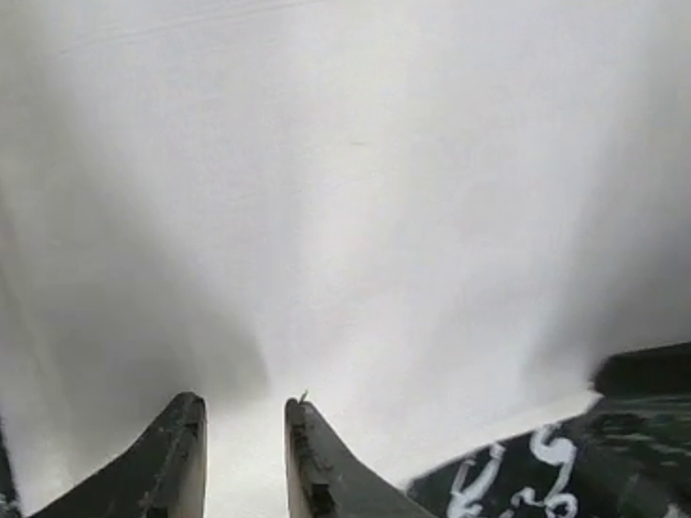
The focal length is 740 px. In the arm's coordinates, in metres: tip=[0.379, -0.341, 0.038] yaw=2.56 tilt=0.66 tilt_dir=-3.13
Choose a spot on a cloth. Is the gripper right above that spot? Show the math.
Cloth: at (396, 142)
Going straight down, the gripper lands at: (208, 373)
Error right in the image ≈ 0.047 m
Error up in the image ≈ 0.045 m
Image right, in the arm's axes = (cos(yaw), sin(yaw)) = (cos(2.56), sin(2.56)) = (-0.836, 0.549)
Image up, in the arm's axes = (-sin(yaw), cos(yaw)) = (-0.549, -0.836)
Move = error right · image right + error up · image up = 0.047 · (-0.836, 0.549) + 0.045 · (-0.549, -0.836) = (-0.064, -0.012) m
Target = tip + move = (0.379, -0.341) + (-0.064, -0.012) = (0.315, -0.353) m
Length of the move = √((-0.064)² + (-0.012)²) = 0.065 m
Lined up (within 0.02 m)? 0.065 ≥ 0.02, so no
